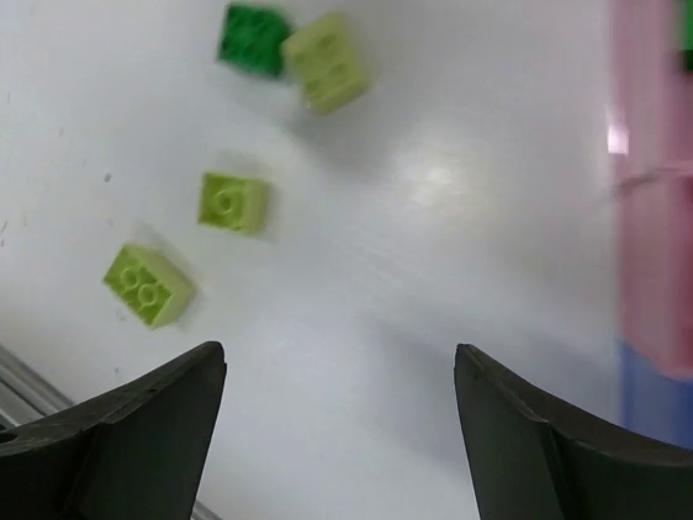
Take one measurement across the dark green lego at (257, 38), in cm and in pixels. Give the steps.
Actual size ~ 3.3 cm
Edge pixels: (222, 30), (280, 44)
Apparent size = sqrt((280 - 222)**2 + (44 - 30)**2) = 60 px
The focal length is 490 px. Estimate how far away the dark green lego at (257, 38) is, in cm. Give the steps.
Distance from the camera = focal length * actual size / apparent size = 490 * 3.3 / 60 = 26.9 cm
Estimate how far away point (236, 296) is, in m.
0.303
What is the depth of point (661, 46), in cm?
15.9
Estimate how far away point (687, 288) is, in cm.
22.7
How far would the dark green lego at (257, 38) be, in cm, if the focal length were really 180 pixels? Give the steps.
Distance from the camera = focal length * actual size / apparent size = 180 * 3.3 / 60 = 9.9 cm
